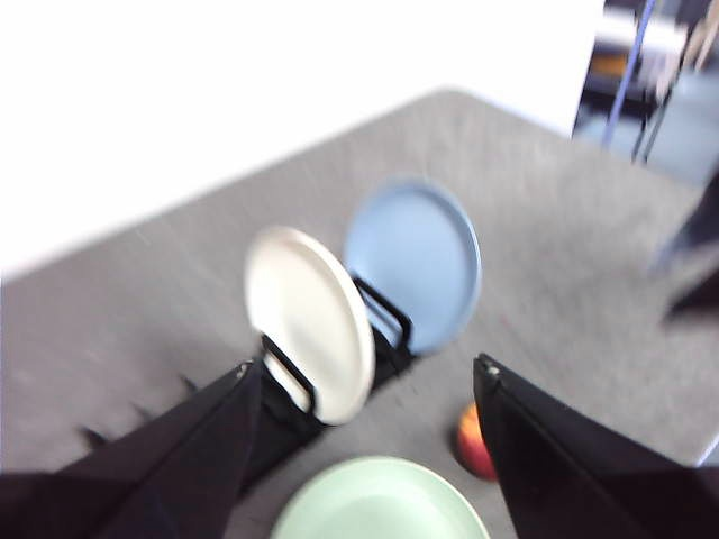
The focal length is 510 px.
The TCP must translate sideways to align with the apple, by 4.1 inches to the right.
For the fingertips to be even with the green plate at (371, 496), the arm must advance 10.9 inches.
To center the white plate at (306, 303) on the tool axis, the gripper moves 2.6 inches to the left and 6.0 inches down.
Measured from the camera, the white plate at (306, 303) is 21.6 inches away.
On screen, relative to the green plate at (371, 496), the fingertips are higher.
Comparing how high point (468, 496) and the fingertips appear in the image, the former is lower.
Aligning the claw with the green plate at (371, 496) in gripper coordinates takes 0.1 inches to the right and 12.3 inches down.
